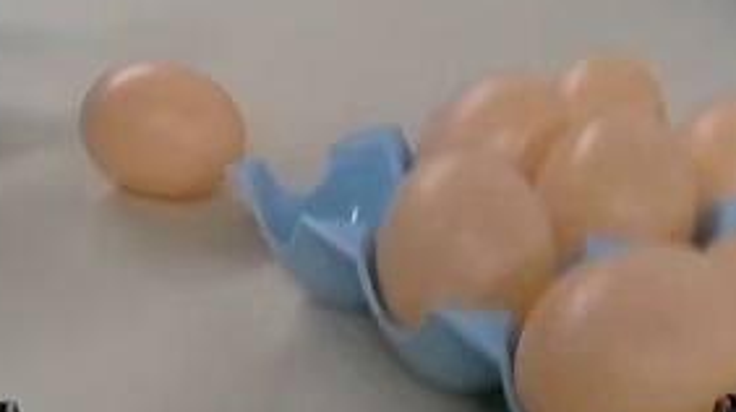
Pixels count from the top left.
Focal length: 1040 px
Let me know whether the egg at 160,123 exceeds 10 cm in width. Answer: no
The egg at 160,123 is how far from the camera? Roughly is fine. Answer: 31 cm
